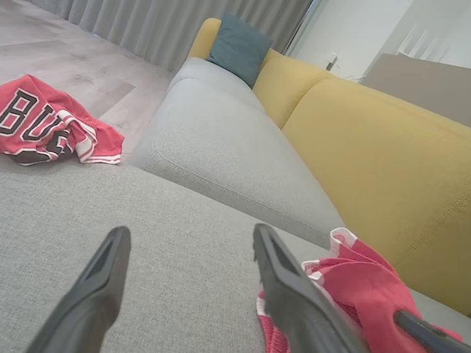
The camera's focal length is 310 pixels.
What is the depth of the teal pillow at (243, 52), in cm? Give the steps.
Physical size: about 43.6 cm
Edges: (217, 35), (261, 64)
Size in pixels = sqrt((261 - 217)^2 + (64 - 35)^2) = 53 px
Depth = focal length * physical size / size in pixels = 310 * 43.6 / 53 = 255.0 cm
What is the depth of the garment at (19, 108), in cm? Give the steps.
Physical size: about 9.3 cm
Edges: (19, 78), (20, 164)
Size in pixels = sqrt((20 - 19)^2 + (164 - 78)^2) = 86 px
Depth = focal length * physical size / size in pixels = 310 * 9.3 / 86 = 33.5 cm
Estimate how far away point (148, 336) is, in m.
0.23
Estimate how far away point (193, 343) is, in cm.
24.6
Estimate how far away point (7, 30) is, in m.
2.05
